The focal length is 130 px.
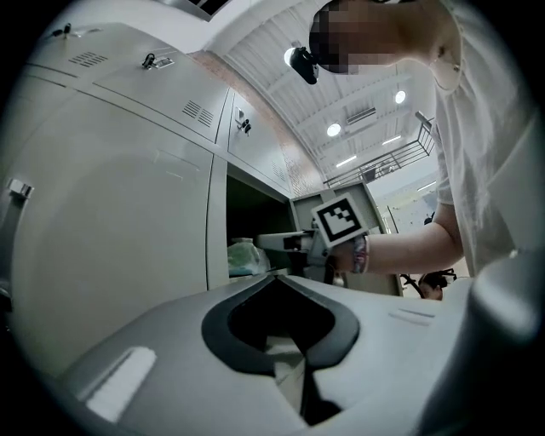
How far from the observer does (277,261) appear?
0.412 meters

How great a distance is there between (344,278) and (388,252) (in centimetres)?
19.7

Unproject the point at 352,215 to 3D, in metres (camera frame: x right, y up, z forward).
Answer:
(0.118, 0.001, 0.172)

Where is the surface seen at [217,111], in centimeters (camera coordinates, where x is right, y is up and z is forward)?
(-13.9, 26.3, 25.7)

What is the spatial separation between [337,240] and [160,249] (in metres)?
0.217

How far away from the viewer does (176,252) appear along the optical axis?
11.7 cm

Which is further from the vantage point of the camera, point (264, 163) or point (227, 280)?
point (264, 163)

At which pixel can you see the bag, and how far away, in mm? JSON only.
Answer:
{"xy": [247, 255], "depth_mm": 290}

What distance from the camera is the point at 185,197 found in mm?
146

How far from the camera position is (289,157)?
2157mm

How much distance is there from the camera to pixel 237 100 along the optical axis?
0.373 meters

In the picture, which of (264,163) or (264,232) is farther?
(264,232)

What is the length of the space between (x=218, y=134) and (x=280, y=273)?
1.212 feet

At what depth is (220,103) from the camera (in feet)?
0.912

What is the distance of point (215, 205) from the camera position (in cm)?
18.3

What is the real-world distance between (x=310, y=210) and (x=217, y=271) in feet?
1.075

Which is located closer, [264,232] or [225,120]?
[225,120]

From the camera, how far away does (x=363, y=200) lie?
35.9 cm
